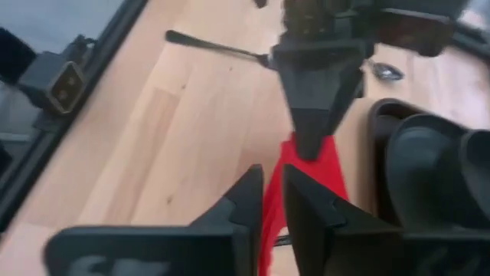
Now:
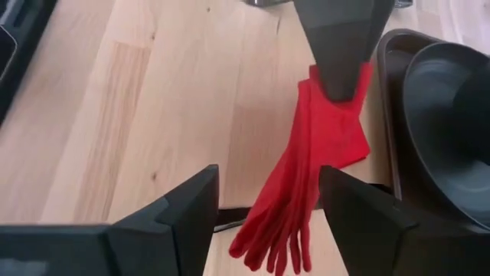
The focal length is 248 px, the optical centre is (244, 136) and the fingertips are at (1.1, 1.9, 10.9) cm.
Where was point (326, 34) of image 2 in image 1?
[302, 114]
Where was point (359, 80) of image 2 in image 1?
[322, 148]
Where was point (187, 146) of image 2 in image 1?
[200, 177]
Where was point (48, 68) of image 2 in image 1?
[102, 104]
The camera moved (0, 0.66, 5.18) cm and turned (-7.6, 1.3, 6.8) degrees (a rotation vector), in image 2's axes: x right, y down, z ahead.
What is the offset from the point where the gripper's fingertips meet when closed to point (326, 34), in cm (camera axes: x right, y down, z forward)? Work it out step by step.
In image 1: (302, 114)
Lens distortion: small
With the camera's turn undone = (302, 114) rotated by (7.6, -1.3, -6.8) degrees = (292, 74)
Shift in y = 74 - 34 = 40 px
Pixels from centre = 74 - 136 = -62 px
Depth = (focal length * move down - pixels from centre * move ahead) / shift = (248 * 0.66 - (-62) * 5.18) / 40 = (163.68 - (-321.16)) / 40 = 484.84 / 40 = 12.1 cm
Right of the camera = (x - centre x) * depth / focal length = (326 - 244) * 12.1 / 248 = 4.0 cm
Down from the camera = (y - centre y) * depth / focal length = (34 - 136) * 12.1 / 248 = -5.0 cm
From the fingertips = (right, down, depth) - fingertips = (4.0, -5.0, 12.1) - (1.1, 1.9, 10.9) = (2.9, -6.9, 1.2) cm
Would the fingertips close on that exact spot? no
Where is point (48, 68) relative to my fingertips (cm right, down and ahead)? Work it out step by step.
In image 1: (102, 104)
Lens distortion: small
With the camera's turn undone = (102, 104) rotated by (7.6, -1.3, -6.8) degrees = (86, 87)
Shift in x = 86 - 48 = 38 px
Pixels from centre = 86 - 244 = -158 px
Depth = (focal length * move right - pixels from centre * move ahead) / shift = (248 * 0 - (-158) * 5.18) / 38 = (0 - (-818.44)) / 38 = 818.44 / 38 = 21.5 cm
Right of the camera ≈ -17.2 cm
Down from the camera ≈ -6.0 cm
From the fingertips = (right, down, depth) - fingertips = (-17.2, -6.0, 21.5) - (1.1, 1.9, 10.9) = (-18.3, -7.9, 10.6) cm
Would the fingertips close on that exact spot? no
